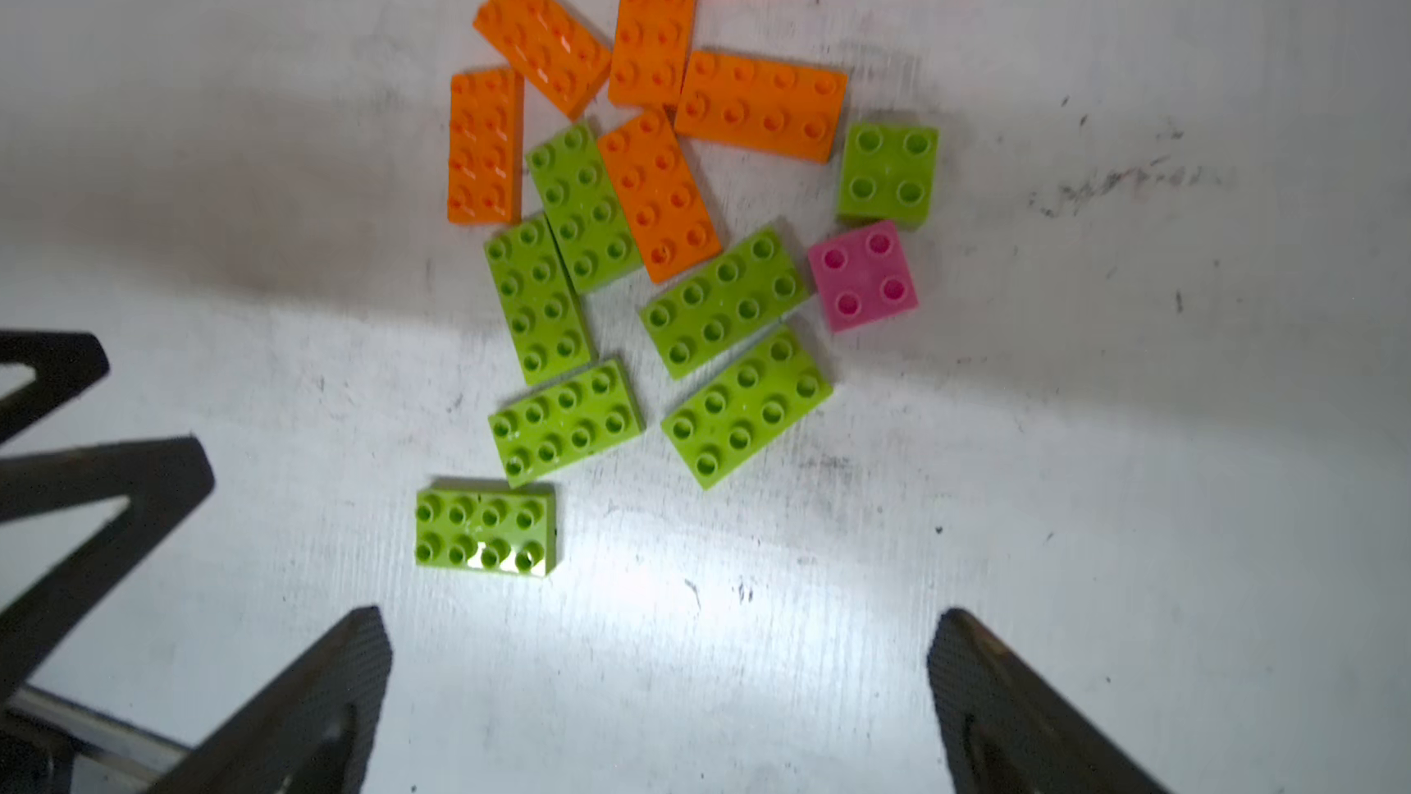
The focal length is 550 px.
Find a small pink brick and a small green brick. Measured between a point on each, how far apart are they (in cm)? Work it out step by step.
Small pink brick: at (865, 273), depth ≈ 20.7 cm
Small green brick: at (890, 172), depth ≈ 20.8 cm
Difference across the image ≈ 3.7 cm
Depth difference = 20.8 − 20.7 = 0.1 cm
Straight-line distance = √(difference across the image² + depth difference²) = √(3.7² + 0.1²) = 3.7 cm
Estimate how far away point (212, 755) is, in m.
0.069
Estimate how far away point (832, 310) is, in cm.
21.1
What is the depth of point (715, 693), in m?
0.230
